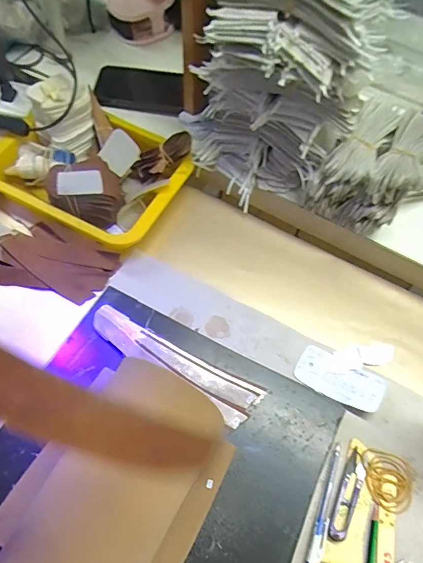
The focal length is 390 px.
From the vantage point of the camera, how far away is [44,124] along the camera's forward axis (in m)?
0.570

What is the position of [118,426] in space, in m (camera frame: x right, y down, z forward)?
(-0.035, 0.055, 0.138)

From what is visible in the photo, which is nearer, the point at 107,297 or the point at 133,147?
the point at 107,297

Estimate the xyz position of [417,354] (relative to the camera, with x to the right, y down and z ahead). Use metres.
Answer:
(0.261, 0.096, 0.490)

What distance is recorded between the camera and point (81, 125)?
589mm

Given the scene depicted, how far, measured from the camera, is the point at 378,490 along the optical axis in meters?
0.396

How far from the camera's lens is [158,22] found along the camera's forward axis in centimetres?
72.4

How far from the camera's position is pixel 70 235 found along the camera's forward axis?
52.6 cm

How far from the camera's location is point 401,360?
488 mm

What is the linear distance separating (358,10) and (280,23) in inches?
3.00

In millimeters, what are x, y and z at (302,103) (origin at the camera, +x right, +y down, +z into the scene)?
(108, -207, 510)

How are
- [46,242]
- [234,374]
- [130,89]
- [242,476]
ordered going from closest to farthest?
[242,476]
[234,374]
[46,242]
[130,89]

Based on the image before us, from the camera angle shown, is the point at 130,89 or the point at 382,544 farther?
the point at 130,89

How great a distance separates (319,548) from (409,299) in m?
0.339

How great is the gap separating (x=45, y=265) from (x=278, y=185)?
13.26 inches

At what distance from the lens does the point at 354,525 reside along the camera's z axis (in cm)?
37.4

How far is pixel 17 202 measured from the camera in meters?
0.538

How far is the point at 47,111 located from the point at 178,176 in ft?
0.631

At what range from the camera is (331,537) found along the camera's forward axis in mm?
362

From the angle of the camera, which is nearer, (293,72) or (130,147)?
(293,72)

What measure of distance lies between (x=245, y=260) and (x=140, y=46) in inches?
17.23

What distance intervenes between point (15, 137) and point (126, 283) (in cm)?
26.7

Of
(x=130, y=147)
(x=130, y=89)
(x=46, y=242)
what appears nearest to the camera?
(x=46, y=242)
